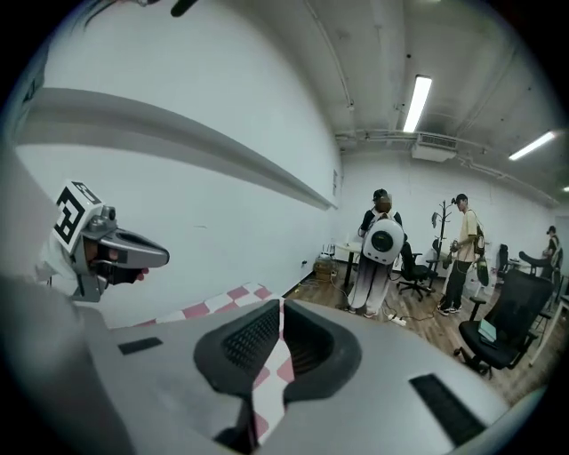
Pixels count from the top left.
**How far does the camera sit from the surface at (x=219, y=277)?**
85.1 cm

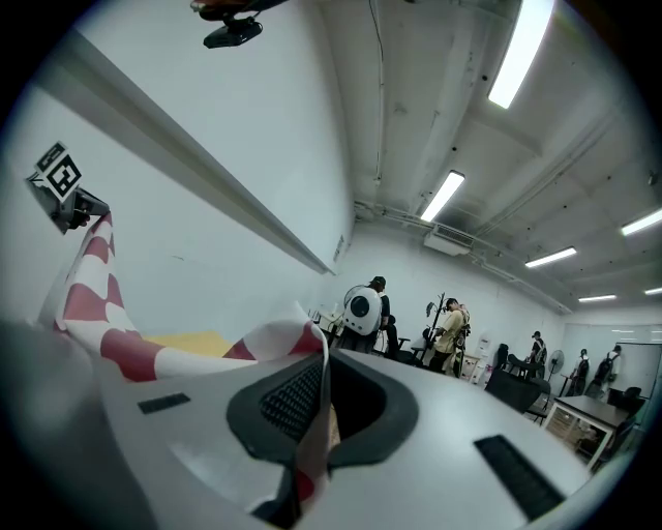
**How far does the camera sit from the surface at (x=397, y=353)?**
219.1 cm

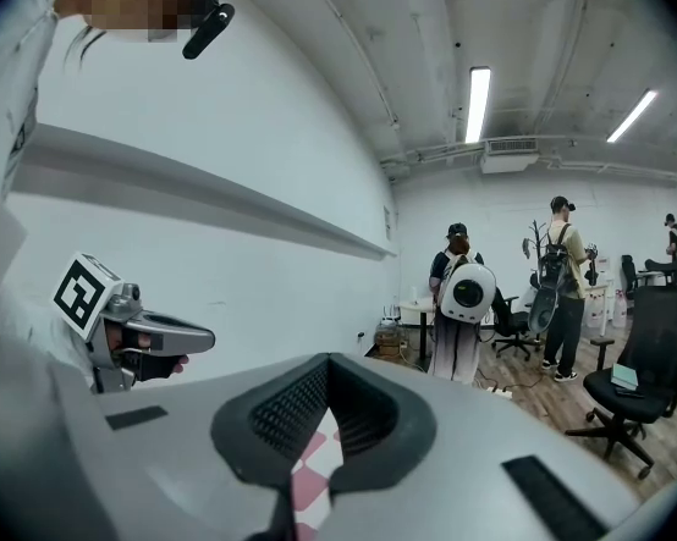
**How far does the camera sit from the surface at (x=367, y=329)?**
228.6 cm

